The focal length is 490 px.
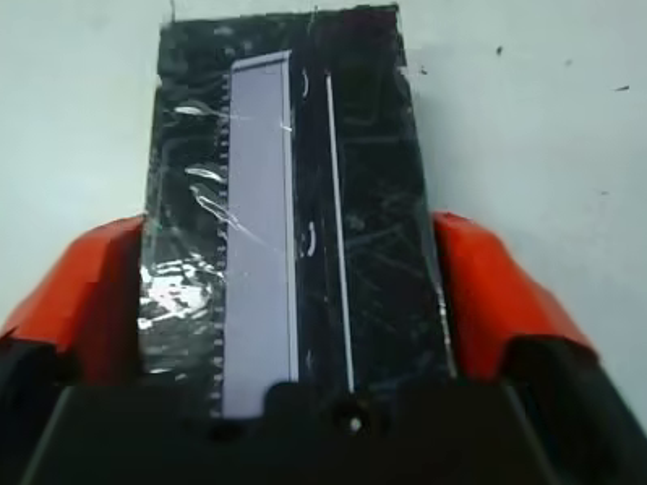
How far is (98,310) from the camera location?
0.087 metres

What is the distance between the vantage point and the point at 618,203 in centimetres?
13.4

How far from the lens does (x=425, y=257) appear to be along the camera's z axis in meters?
0.100

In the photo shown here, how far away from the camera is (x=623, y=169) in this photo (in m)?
0.137

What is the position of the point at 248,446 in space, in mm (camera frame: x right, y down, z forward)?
(-8, 23, 52)

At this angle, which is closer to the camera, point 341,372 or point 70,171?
point 341,372

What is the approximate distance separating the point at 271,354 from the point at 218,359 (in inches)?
0.41

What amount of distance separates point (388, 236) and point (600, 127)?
0.080m

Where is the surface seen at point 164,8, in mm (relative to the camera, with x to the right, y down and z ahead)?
(-53, -78, 164)

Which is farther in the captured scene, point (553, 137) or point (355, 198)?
point (553, 137)

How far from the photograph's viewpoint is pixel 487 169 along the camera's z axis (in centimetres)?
13.9

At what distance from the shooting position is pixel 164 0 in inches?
6.51

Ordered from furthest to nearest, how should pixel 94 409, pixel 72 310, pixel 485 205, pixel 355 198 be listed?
pixel 485 205 > pixel 355 198 > pixel 72 310 > pixel 94 409

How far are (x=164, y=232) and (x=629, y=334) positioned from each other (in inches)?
4.42

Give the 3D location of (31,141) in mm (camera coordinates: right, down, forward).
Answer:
(-92, -32, 149)

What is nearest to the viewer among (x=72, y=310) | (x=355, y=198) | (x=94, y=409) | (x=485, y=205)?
(x=94, y=409)

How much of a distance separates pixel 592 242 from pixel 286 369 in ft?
0.292

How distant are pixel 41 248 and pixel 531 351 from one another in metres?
0.130

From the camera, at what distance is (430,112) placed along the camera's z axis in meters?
0.146

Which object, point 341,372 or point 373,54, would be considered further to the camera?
point 373,54

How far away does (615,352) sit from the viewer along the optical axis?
0.397ft

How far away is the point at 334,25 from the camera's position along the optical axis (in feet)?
0.413

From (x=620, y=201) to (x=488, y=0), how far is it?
2.85 inches
